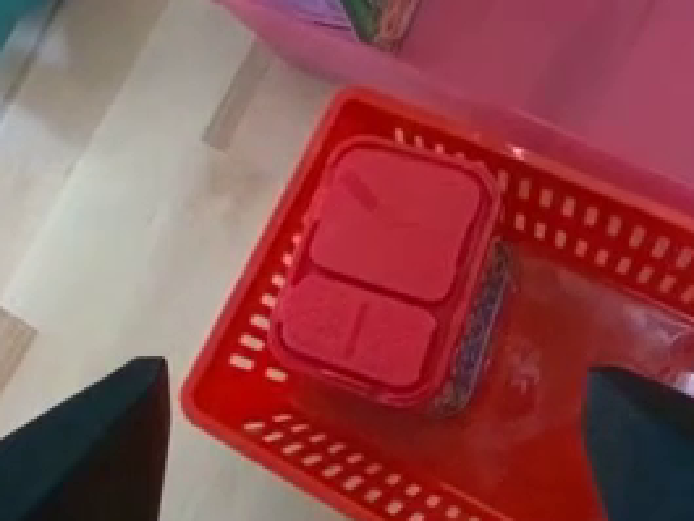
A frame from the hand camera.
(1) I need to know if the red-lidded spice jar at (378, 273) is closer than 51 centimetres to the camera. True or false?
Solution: true
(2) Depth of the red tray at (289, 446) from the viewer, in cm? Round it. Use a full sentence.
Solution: The range from the camera to the red tray at (289, 446) is 25 centimetres.
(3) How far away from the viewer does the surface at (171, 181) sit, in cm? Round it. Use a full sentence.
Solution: Along the camera's viewing axis, the surface at (171, 181) is 33 centimetres out.
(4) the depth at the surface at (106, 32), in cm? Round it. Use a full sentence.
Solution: The camera's distance to the surface at (106, 32) comes out to 35 centimetres.
